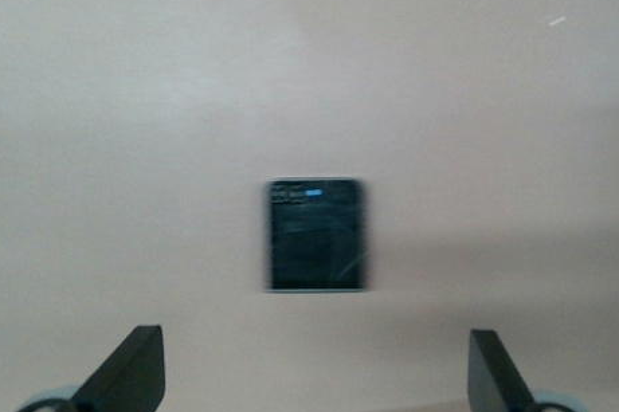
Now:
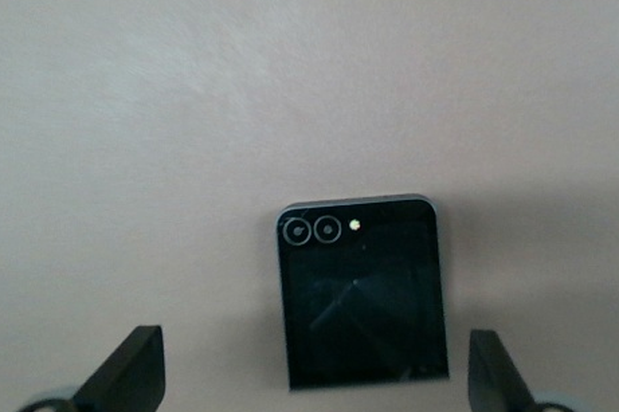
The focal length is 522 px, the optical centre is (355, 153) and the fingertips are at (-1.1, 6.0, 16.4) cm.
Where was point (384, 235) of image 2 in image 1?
[333, 200]
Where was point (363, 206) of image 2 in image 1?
[321, 181]
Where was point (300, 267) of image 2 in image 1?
[280, 216]
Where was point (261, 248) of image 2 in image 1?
[256, 204]
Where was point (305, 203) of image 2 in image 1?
[286, 178]
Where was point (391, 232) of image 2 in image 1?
[337, 199]
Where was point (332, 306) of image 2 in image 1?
[299, 241]
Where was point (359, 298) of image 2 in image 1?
[315, 237]
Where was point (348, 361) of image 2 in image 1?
[307, 275]
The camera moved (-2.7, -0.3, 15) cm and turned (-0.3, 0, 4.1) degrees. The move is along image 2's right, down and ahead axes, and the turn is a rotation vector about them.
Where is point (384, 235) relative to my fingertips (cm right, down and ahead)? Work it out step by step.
Same point in image 1: (333, 200)
Lens distortion: small
Corrected for the turn = (333, 200) rotated by (0.3, 0, -4.1) degrees = (336, 199)
Shift in x = 336 - 384 = -48 px
Pixels from centre = 336 - 355 = -19 px
Depth = (focal length * move right - pixels from centre * move ahead) / shift = (522 * (-2.7) - (-19) * 15) / (-48) = (-1409.4 - (-285)) / (-48) = -1124.4 / (-48) = 23.4 cm
Right of the camera = (x - centre x) * depth / focal length = (384 - 355) * 23.4 / 522 = 1.3 cm
Down from the camera = (y - centre y) * depth / focal length = (235 - 153) * 23.4 / 522 = 3.7 cm
Offset = (right, down, depth) - fingertips = (1.3, 3.7, 23.4) - (-1.1, 6.0, 16.4) = (2.4, -2.3, 7.0) cm
Would the fingertips close on that exact spot? no
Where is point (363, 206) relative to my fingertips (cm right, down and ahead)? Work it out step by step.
Same point in image 1: (321, 181)
Lens distortion: small
Corrected for the turn = (321, 181) rotated by (0.3, 0, -4.1) degrees = (323, 181)
Shift in x = 323 - 363 = -40 px
Pixels from centre = 323 - 355 = -32 px
Depth = (focal length * move right - pixels from centre * move ahead) / shift = (522 * (-2.7) - (-32) * 15) / (-40) = (-1409.4 - (-480)) / (-40) = -929.4 / (-40) = 23.2 cm
Right of the camera = (x - centre x) * depth / focal length = (363 - 355) * 23.2 / 522 = 0.4 cm
Down from the camera = (y - centre y) * depth / focal length = (206 - 153) * 23.2 / 522 = 2.4 cm
Offset = (right, down, depth) - fingertips = (0.4, 2.4, 23.2) - (-1.1, 6.0, 16.4) = (1.5, -3.6, 6.8) cm
Would the fingertips close on that exact spot? no
